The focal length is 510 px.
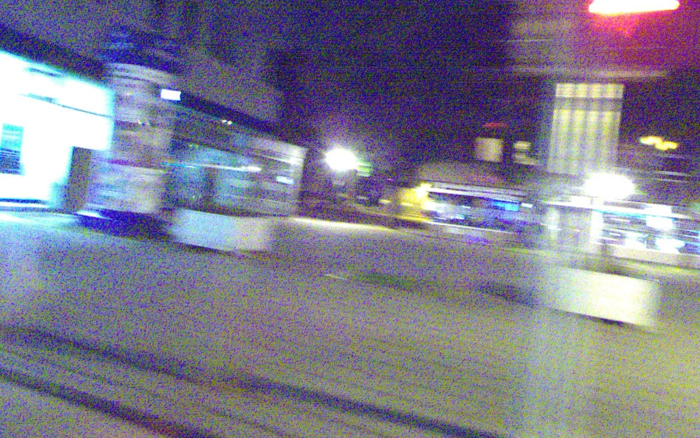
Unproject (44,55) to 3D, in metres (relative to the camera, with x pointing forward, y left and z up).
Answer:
(12.45, 7.04, 3.66)

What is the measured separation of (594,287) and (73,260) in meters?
7.55

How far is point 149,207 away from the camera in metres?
11.3

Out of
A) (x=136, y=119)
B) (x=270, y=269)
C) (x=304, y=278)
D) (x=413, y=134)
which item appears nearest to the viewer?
(x=304, y=278)

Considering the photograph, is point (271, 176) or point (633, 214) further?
point (633, 214)

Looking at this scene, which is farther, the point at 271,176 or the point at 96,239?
the point at 271,176

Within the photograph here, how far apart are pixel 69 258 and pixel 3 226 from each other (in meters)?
3.59

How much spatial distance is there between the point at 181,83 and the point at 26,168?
5.05 meters

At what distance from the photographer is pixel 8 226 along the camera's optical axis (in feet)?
34.1

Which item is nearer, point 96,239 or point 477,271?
point 96,239

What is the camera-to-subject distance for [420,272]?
10679mm

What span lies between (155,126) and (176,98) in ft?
18.3

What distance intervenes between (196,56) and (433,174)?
57.9 feet

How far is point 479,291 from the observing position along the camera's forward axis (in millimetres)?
8973

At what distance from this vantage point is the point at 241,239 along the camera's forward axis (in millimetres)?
9975

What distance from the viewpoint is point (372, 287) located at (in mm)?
8104

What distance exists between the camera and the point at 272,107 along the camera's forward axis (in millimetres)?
21189

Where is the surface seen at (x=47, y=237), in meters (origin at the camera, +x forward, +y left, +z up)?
(9.52, 5.28, -0.30)

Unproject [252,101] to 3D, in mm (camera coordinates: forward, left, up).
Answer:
(20001, 3731, 4390)

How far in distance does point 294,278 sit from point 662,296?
8.84 m

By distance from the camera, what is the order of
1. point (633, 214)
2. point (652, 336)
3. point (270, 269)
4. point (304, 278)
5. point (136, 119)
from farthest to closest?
1. point (633, 214)
2. point (136, 119)
3. point (270, 269)
4. point (304, 278)
5. point (652, 336)

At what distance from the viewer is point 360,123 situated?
23818mm

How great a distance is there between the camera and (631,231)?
27.5 meters
